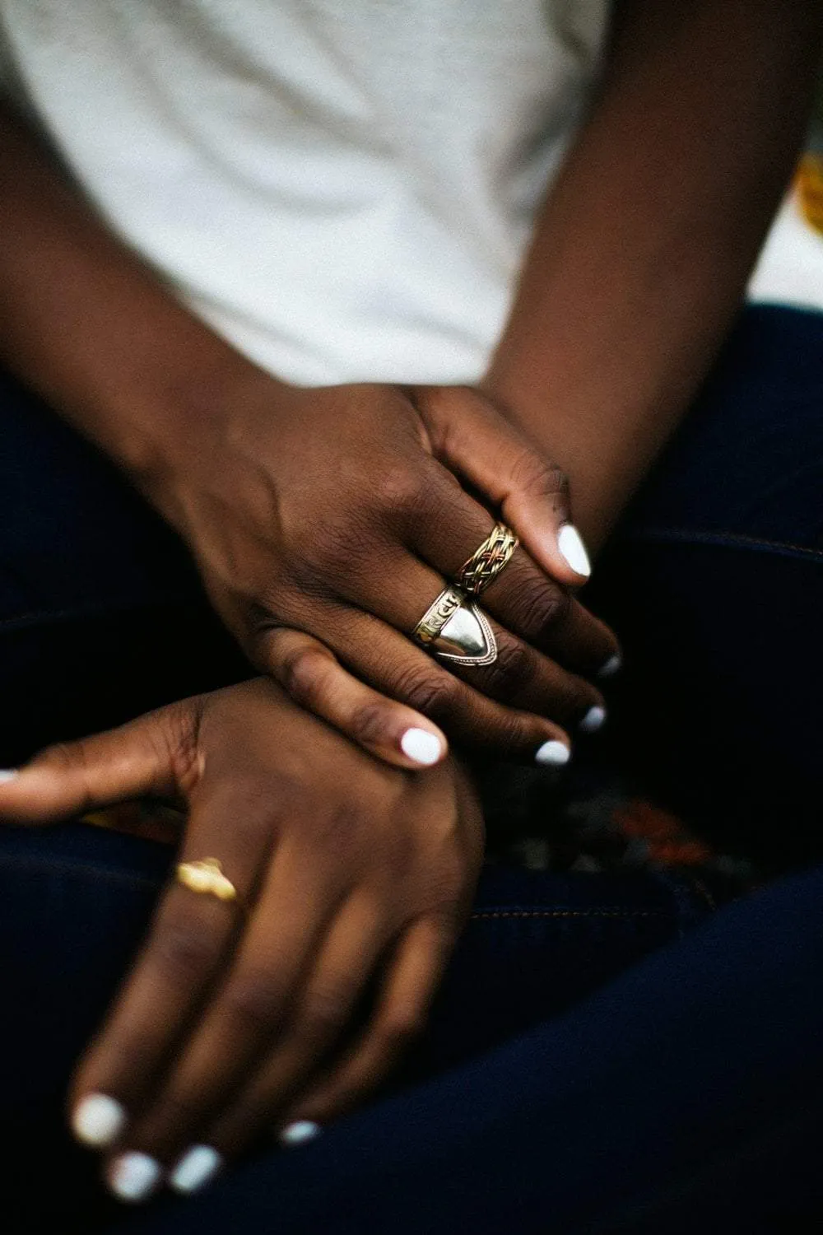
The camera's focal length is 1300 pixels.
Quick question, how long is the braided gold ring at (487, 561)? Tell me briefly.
0.021 m end to end.
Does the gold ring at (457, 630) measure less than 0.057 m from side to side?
Yes.
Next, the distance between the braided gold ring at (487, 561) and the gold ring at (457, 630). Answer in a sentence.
I get 0.021 m.
